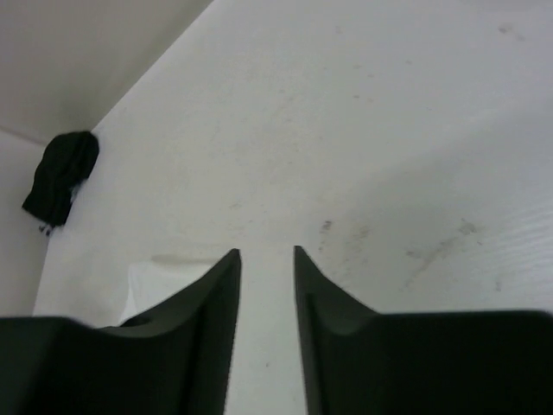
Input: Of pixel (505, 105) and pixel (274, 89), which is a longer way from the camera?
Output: pixel (274, 89)
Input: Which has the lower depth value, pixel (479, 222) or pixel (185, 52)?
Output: pixel (479, 222)
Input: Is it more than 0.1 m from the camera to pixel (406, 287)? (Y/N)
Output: Y.
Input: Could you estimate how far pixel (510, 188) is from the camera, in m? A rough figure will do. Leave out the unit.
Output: 0.18
